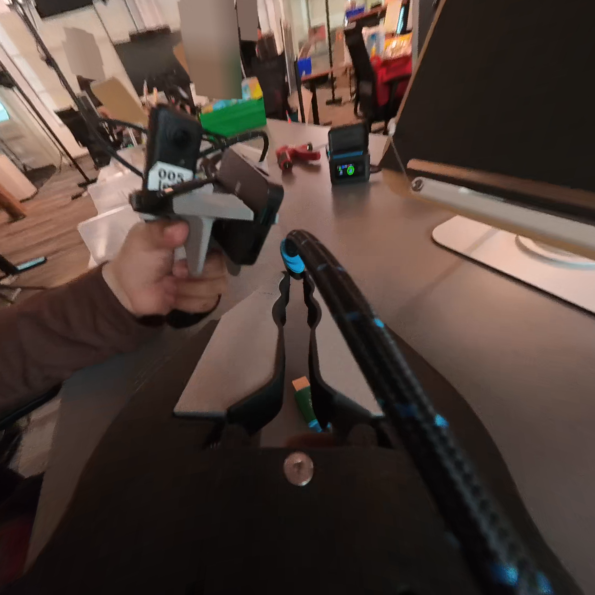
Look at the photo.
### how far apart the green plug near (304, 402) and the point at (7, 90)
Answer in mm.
7206 mm

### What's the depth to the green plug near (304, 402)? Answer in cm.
19.7 cm

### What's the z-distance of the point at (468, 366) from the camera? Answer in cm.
20.1 cm

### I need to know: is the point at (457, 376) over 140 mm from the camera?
yes

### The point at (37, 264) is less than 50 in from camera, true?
no

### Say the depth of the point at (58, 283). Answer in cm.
208.5 cm

